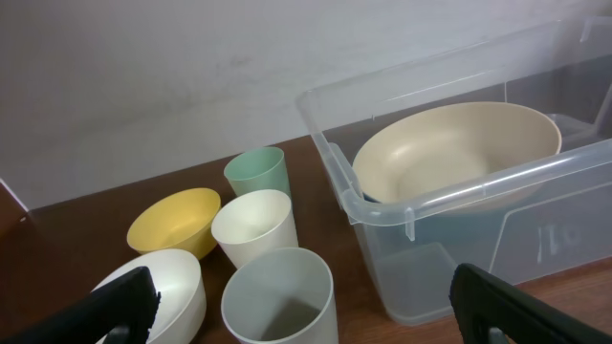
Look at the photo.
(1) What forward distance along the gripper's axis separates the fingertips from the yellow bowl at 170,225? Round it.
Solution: 28 centimeters
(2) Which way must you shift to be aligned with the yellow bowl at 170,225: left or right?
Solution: Left
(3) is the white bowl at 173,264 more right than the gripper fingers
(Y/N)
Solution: N
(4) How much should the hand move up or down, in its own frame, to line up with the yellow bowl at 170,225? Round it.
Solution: Down 18 centimeters
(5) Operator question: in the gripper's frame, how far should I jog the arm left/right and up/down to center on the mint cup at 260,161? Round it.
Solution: Left 6 centimeters / down 9 centimeters
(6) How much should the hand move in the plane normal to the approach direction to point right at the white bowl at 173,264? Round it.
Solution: Left 14 centimeters / down 16 centimeters
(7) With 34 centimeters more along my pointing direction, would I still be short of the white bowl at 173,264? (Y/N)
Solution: N
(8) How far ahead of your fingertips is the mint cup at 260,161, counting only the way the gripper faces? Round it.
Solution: 29 centimeters
